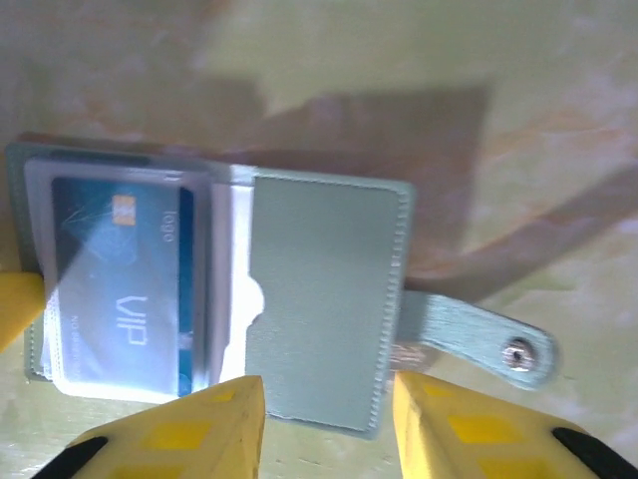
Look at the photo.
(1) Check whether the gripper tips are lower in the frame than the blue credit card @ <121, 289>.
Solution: yes
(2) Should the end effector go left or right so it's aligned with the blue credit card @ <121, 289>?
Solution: left
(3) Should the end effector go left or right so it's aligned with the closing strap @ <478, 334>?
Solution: right
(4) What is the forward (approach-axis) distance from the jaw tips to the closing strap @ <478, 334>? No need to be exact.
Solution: 2 in
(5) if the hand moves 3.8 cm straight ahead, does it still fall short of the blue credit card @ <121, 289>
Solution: yes
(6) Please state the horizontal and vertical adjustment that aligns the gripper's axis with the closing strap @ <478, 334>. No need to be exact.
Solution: 2 in right / 1 in down
